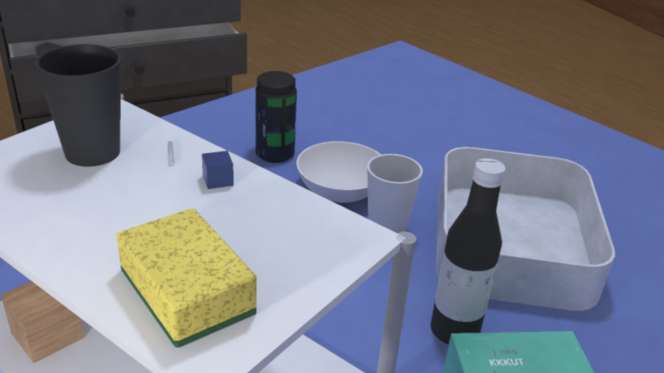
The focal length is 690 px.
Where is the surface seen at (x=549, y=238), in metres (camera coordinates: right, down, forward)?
(0.312, 0.075, 0.999)

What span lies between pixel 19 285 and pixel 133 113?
0.264m

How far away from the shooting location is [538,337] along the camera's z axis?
2.424ft

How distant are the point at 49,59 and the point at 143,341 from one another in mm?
326

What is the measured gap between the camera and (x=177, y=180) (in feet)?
2.278

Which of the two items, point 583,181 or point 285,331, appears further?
point 583,181

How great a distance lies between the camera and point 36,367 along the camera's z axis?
0.739m

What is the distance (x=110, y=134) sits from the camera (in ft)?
2.288

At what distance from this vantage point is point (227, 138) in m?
1.190

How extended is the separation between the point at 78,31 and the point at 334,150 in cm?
108.3

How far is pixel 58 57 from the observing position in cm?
69.2

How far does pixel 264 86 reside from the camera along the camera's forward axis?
1.059 meters

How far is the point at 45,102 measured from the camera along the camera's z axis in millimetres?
2098

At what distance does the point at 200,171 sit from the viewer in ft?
2.330

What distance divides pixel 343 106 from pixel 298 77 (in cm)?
14.7

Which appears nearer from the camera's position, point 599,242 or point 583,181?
point 599,242

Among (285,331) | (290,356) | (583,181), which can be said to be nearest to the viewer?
(285,331)

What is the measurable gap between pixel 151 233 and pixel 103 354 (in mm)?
271

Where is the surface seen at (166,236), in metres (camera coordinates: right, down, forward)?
(-0.133, 0.040, 0.555)

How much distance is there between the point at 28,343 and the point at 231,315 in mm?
323

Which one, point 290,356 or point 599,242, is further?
point 599,242

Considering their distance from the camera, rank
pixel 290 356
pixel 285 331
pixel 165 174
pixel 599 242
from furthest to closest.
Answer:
pixel 599 242 > pixel 290 356 > pixel 165 174 > pixel 285 331

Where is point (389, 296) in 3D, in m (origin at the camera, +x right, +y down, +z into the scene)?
(0.056, 0.106, 0.671)
